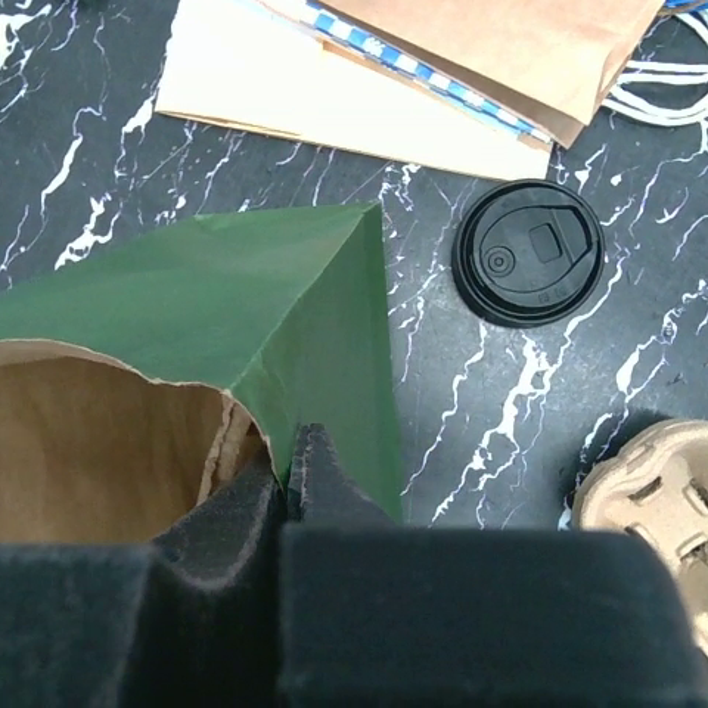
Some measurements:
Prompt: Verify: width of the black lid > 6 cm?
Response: Yep.

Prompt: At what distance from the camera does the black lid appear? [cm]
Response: 37 cm.

